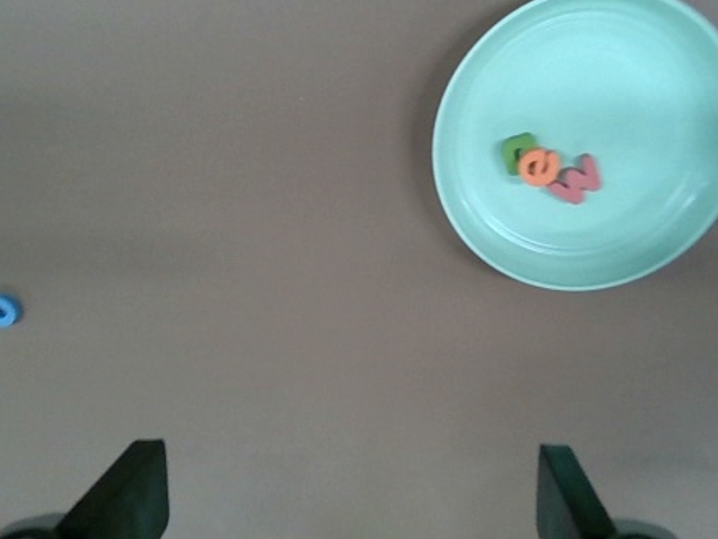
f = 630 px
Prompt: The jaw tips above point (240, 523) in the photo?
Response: yes

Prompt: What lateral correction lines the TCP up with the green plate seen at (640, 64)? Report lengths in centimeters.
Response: 16.5 to the right

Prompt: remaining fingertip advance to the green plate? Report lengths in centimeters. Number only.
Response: 24.7

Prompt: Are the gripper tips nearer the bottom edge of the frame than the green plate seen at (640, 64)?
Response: yes

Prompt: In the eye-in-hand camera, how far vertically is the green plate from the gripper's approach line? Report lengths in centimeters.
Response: 13.6 up

